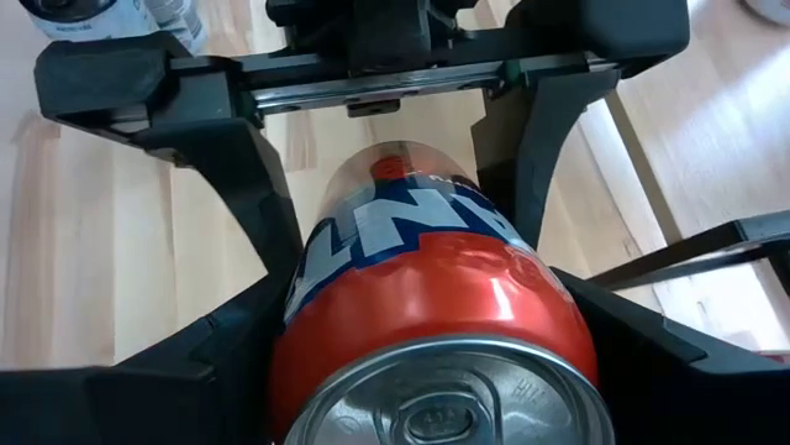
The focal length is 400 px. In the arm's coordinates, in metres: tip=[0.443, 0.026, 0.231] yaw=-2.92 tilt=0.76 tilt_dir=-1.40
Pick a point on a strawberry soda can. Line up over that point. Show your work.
Strawberry soda can: pixel (425, 323)
Spot straight below the gripper: (431, 287)
Offset right in the image ≈ -0.009 m
Offset up in the image ≈ -0.017 m
Image right, in the arm's axes = (cos(yaw), sin(yaw)) = (cos(-2.92), sin(-2.92)) = (-0.976, -0.220)
Image up, in the arm's axes = (-sin(yaw), cos(yaw)) = (0.220, -0.976)
Move = offset right · image right + offset up · image up = -0.009 · (-0.976, -0.220) + (-0.017) · (0.220, -0.976) = (0.005, 0.019) m
Target = tip + move = (0.443, 0.026) + (0.005, 0.019) = (0.448, 0.045) m
Distance to move = √(0.005² + 0.019²) = 0.01965 m
Lined up before moving (within 0.02 m)? 0.01965 < 0.02, so yes
